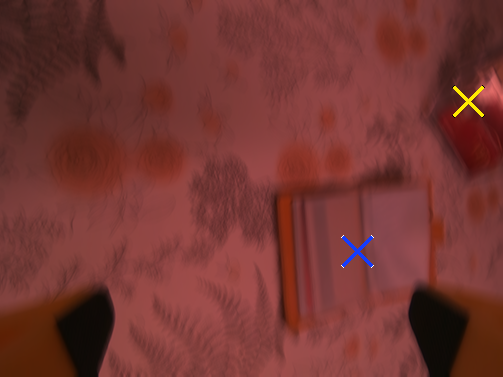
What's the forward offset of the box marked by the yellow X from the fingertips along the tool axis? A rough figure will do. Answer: ~0.24 metres
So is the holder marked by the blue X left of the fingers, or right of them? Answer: right
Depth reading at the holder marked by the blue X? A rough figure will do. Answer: ~0.26 metres
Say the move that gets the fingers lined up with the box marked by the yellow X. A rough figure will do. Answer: right by 0.21 metres, up by 0.02 metres
